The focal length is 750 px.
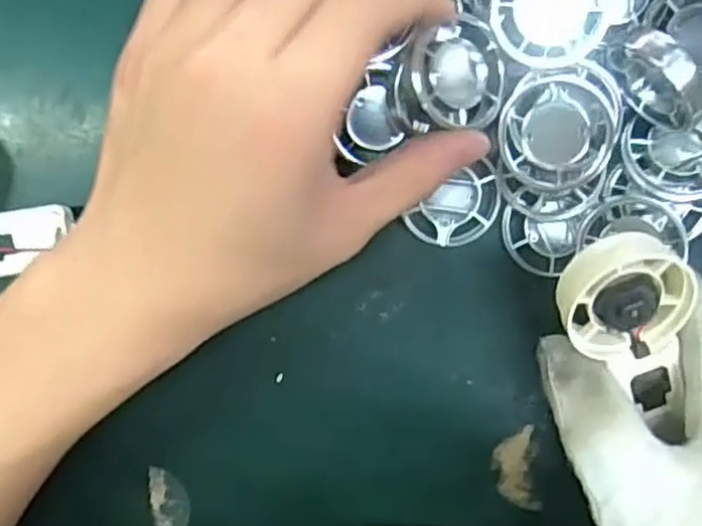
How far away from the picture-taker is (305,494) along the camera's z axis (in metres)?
0.320

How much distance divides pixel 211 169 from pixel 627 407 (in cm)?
14.3

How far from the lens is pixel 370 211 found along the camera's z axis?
0.243 m

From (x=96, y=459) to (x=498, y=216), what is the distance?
0.647ft

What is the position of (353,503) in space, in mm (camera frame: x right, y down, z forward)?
(1, 103, 319)

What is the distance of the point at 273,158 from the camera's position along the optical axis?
20.9 centimetres

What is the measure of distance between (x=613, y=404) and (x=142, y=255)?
0.485 ft

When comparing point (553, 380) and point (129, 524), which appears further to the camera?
point (129, 524)

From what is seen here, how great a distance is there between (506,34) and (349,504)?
0.653 ft

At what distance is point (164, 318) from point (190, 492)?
0.122 metres

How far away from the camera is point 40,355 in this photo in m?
0.237

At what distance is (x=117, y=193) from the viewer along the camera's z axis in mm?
230

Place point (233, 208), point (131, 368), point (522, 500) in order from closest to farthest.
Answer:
point (233, 208) → point (131, 368) → point (522, 500)

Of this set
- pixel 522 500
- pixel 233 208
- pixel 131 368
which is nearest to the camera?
pixel 233 208

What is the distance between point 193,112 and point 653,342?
154 mm

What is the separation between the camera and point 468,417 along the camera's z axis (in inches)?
12.02

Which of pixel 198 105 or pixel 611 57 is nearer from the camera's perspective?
pixel 198 105

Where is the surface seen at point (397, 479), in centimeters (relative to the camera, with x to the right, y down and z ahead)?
(2.0, 9.2, 31.6)

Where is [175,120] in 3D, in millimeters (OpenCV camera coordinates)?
(-50, -41, 220)

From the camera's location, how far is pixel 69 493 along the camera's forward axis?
0.327m

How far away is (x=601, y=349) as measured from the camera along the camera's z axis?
0.745ft

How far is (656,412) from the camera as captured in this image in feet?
0.795
